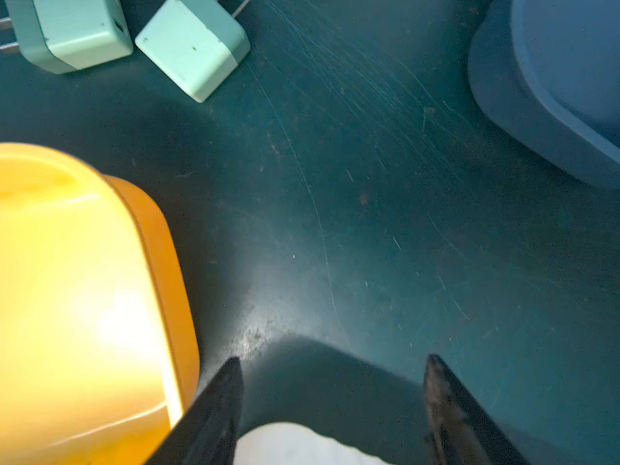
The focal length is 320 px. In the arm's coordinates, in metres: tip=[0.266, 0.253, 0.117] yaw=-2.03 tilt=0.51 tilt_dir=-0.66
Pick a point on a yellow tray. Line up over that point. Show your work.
Yellow tray: pixel (35, 347)
Going straight down, the gripper lands at: (309, 293)
Gap right in the image ≈ -0.157 m
Gap up in the image ≈ -0.025 m
Image right, in the arm's axes = (cos(yaw), sin(yaw)) = (cos(-2.03), sin(-2.03)) = (-0.443, -0.896)
Image up, in the arm's axes = (-sin(yaw), cos(yaw)) = (0.896, -0.443)
Move = gap right * image right + gap up * image up = -0.157 * (-0.443, -0.896) + (-0.025) * (0.896, -0.443) = (0.047, 0.152) m
Goal = tip + move = (0.266, 0.253) + (0.047, 0.152) = (0.313, 0.405) m
Distance to move = sqrt(0.047^2 + 0.152^2) = 0.159 m
Lined up already (within 0.02 m)? 0.159 >= 0.02, so no
